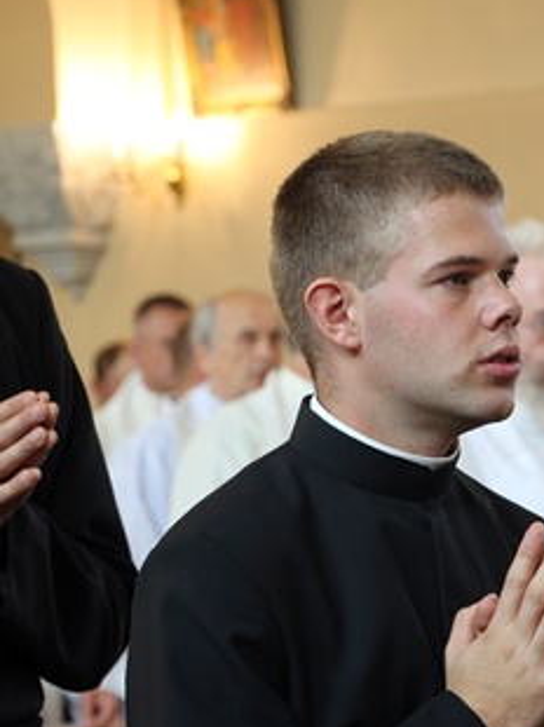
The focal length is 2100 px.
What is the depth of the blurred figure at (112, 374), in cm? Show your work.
Endpoints: (128, 344), (91, 394)
True span ≈ 34.1 cm
Apparent span = sqrt((128 - 91)^2 + (394 - 344)^2) = 62 px
Depth = focal length * true span / apparent span = 2100 * 34.1 / 62 = 1155.0 cm
